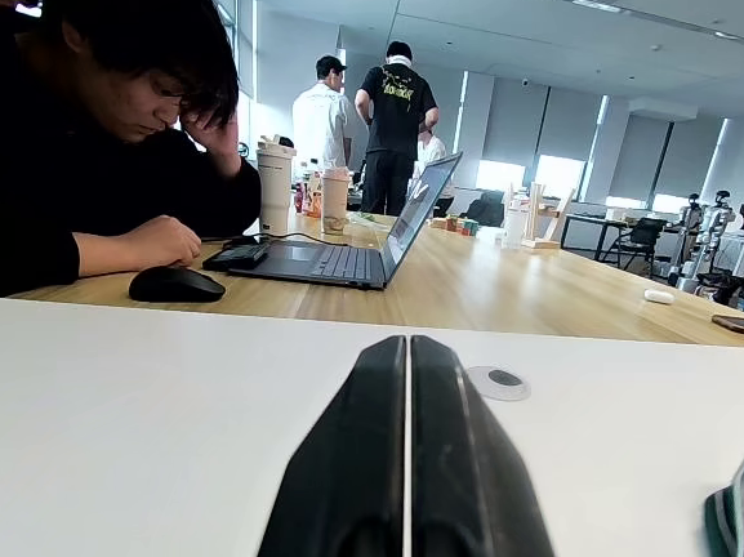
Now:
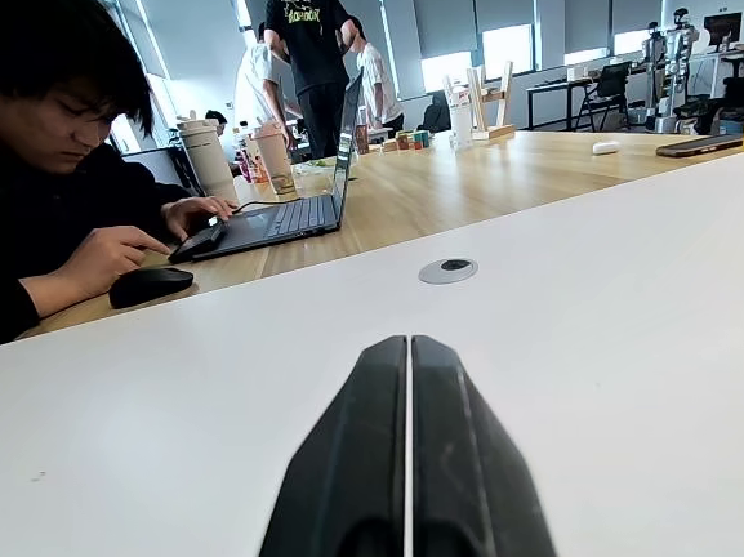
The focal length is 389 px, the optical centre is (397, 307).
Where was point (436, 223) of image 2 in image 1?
[482, 317]
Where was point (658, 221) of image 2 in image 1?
[731, 399]
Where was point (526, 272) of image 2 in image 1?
[594, 413]
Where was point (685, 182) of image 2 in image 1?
out of view
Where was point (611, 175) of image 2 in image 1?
[668, 329]
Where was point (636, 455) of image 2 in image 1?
out of view
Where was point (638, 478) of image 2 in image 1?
out of view
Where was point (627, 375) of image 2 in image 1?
out of view
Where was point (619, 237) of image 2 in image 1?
[693, 406]
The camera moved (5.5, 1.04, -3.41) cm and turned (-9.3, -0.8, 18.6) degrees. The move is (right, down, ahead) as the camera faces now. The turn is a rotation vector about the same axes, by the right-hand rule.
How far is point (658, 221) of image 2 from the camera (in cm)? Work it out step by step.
Match in image 1: (731, 399)
Lens distortion: small
Corrected for the turn = (731, 399) rotated by (9.3, 0.8, -18.6) degrees = (742, 224)
Parallax in x = 742 - 658 = 84 px
Pixels from centre = 742 - 397 = 345 px
Depth = (focal length * move right - pixels from centre * move ahead) / parallax = (389 * 5.5 - 345 * (-3.41)) / 84 = (2139.5 - (-1176.45)) / 84 = 3315.95 / 84 = 39.5 cm
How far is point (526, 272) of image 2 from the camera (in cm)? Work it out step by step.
Match in image 1: (594, 413)
Lens distortion: small
Corrected for the turn = (594, 413) rotated by (9.3, 0.8, -18.6) degrees = (611, 281)
Parallax in x = 611 - 526 = 85 px
Pixels from centre = 611 - 397 = 214 px
Depth = (focal length * move right - pixels from centre * move ahead) / parallax = (389 * 5.5 - 214 * (-3.41)) / 85 = (2139.5 - (-729.74)) / 85 = 2869.24 / 85 = 33.8 cm
